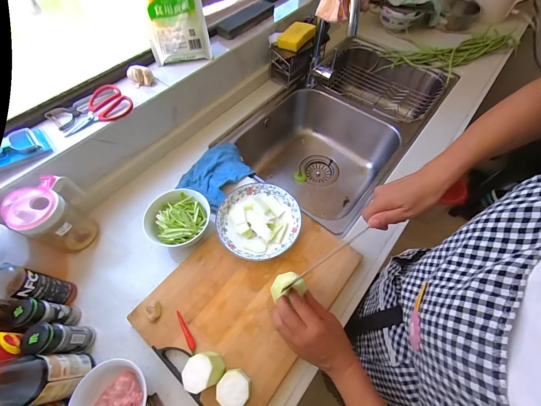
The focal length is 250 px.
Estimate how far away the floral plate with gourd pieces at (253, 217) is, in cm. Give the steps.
Edge pixels: (215, 221), (302, 221)
True span across the line of sight ≈ 18.3 cm
Span in the image = 302 - 215 = 87 px
Depth = focal length · true span / span in the image = 250 · 18.3 / 87 = 52.6 cm
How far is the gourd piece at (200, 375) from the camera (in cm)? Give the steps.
Edge pixels: (181, 372), (224, 372)
True span across the line of sight ≈ 6.6 cm
Span in the image = 224 - 181 = 43 px
Depth = focal length · true span / span in the image = 250 · 6.6 / 43 = 38.4 cm
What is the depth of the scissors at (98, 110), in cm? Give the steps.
Edge pixels: (64, 131), (133, 107)
True span across the line of sight ≈ 15.0 cm
Span in the image = √((133 - 64)² + (131 - 107)²) = 73 px
Depth = focal length · true span / span in the image = 250 · 15.0 / 73 = 51.4 cm
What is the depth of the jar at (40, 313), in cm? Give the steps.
Edge pixels: (0, 314), (80, 310)
True span across the line of sight ≈ 13.6 cm
Span in the image = √((80 - 0)² + (314 - 310)²) = 80 px
Depth = focal length · true span / span in the image = 250 · 13.6 / 80 = 42.5 cm
